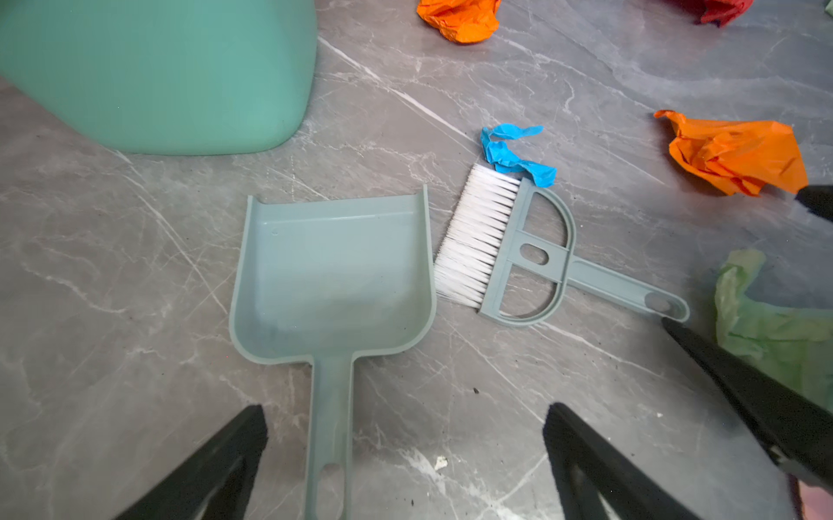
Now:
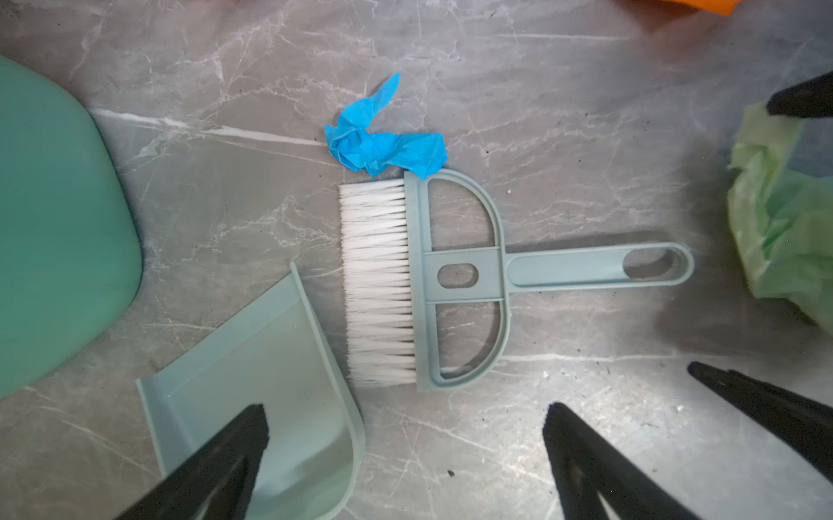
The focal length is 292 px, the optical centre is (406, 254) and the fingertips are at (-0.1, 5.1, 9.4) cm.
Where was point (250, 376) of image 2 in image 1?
[344, 244]
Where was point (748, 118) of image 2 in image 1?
[731, 256]
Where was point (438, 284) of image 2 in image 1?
[519, 253]
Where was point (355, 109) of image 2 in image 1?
[509, 127]
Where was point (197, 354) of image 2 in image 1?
[305, 209]
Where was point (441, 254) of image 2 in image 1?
[529, 235]
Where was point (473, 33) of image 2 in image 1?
[585, 137]
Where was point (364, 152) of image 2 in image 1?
[501, 153]
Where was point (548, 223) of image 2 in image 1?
[601, 256]
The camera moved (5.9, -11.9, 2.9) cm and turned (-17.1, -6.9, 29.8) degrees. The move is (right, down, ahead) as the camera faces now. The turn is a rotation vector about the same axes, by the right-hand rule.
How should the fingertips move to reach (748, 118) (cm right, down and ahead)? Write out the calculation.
Match in image 1: (731, 256)
Lens distortion: small
Corrected for the turn = (731, 256) rotated by (17.1, 6.9, -29.8) degrees = (800, -72)
Disparity in y = -72 - 118 = -190 px
Pixels from centre = -72 - 254 = -326 px
Depth = (focal length * move down - pixels from centre * move ahead) / disparity = (292 * (-11.9) - (-326) * 2.9) / (-190) = (-3474.8 - (-945.4)) / (-190) = -2529.4 / (-190) = 13.3 cm
Right of the camera ≈ 15.6 cm
Down from the camera ≈ -5.8 cm
From the fingertips = (right, down, depth) - fingertips = (15.6, -5.8, 13.3) - (-0.1, 5.1, 9.4) = (15.7, -10.9, 3.9) cm
Between the fingers? no
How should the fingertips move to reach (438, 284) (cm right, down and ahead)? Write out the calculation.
Match in image 1: (519, 253)
Lens distortion: small
Corrected for the turn = (519, 253) rotated by (17.1, 6.9, -29.8) degrees = (529, 89)
Disparity in y = 89 - 284 = -195 px
Pixels from centre = 89 - 254 = -165 px
Depth = (focal length * move down - pixels from centre * move ahead) / disparity = (292 * (-11.9) - (-165) * 2.9) / (-195) = (-3474.8 - (-478.5)) / (-195) = -2996.3 / (-195) = 15.4 cm
Right of the camera = (x - centre x) * depth / focal length = (438 - 406) * 15.4 / 292 = 1.7 cm
Down from the camera = (y - centre y) * depth / focal length = (284 - 254) * 15.4 / 292 = 1.6 cm
From the fingertips = (right, down, depth) - fingertips = (1.7, 1.6, 15.4) - (-0.1, 5.1, 9.4) = (1.8, -3.5, 6.0) cm
Between the fingers? no
